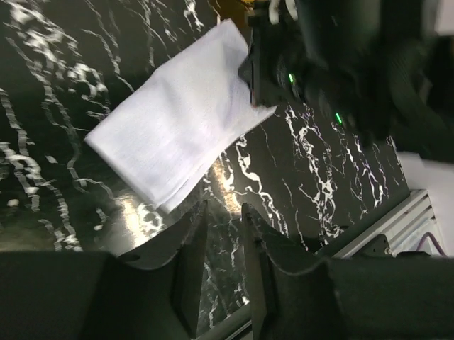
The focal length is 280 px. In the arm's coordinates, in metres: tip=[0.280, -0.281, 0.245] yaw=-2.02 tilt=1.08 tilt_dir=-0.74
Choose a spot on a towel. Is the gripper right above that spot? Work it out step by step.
Towel: pixel (164, 136)
Going straight down, the gripper lands at: (137, 208)
Offset right in the picture ~ 0.022 m
Offset up in the picture ~ 0.092 m
Picture right, in the arm's axes = (cos(yaw), sin(yaw)) = (cos(-2.02), sin(-2.02)) = (-0.434, -0.901)
Picture up, in the arm's axes = (-sin(yaw), cos(yaw)) = (0.901, -0.434)
Move = offset right * picture right + offset up * picture up = 0.022 * (-0.434, -0.901) + 0.092 * (0.901, -0.434) = (0.073, -0.060) m
New position = tip + move = (0.280, -0.281) + (0.073, -0.060) = (0.353, -0.341) m
Length of the move = sqrt(0.073**2 + (-0.060)**2) = 0.094 m
Lined up (within 0.02 m)? 0.094 >= 0.02, so no
